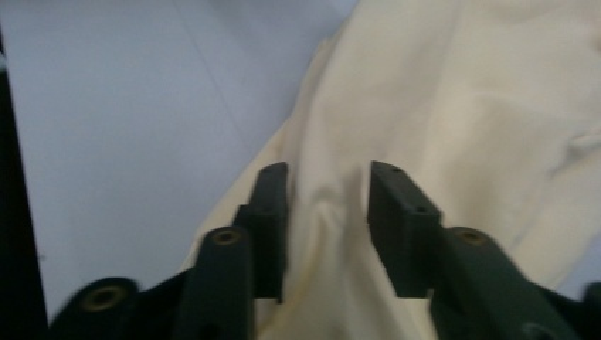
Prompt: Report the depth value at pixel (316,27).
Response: From the lens, pixel (316,27) is about 19.6 cm away.

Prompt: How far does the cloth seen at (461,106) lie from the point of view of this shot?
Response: The depth of the cloth seen at (461,106) is 16.6 cm.

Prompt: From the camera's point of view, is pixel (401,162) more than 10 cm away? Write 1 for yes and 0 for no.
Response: 1

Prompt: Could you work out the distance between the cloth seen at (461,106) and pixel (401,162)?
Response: Between the cloth seen at (461,106) and pixel (401,162), the distance is 5.5 cm.

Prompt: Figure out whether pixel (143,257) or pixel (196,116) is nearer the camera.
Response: In the comparison between pixel (196,116) and pixel (143,257), the closer to the camera is pixel (143,257).

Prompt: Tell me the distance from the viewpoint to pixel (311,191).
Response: The camera is separated from pixel (311,191) by 11.1 cm.

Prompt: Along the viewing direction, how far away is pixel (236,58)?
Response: Pixel (236,58) is at a depth of 18.6 cm.

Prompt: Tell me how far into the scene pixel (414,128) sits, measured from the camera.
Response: In camera coordinates, pixel (414,128) has a depth of 15.4 cm.

